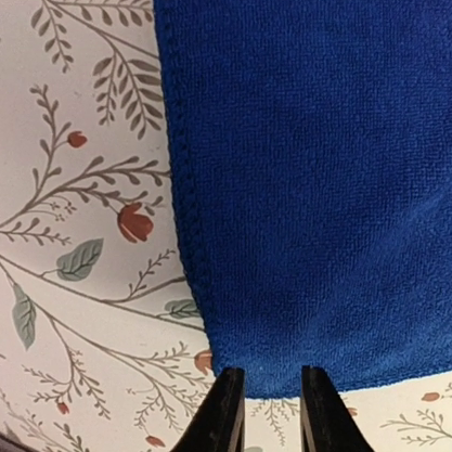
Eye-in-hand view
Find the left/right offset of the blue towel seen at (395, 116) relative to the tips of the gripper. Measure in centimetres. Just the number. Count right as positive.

3.6

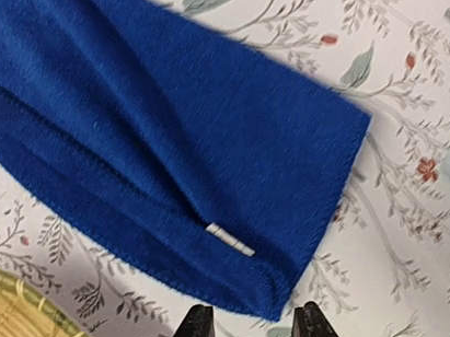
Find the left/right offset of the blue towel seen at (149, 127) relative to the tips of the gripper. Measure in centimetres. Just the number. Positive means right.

-5.3

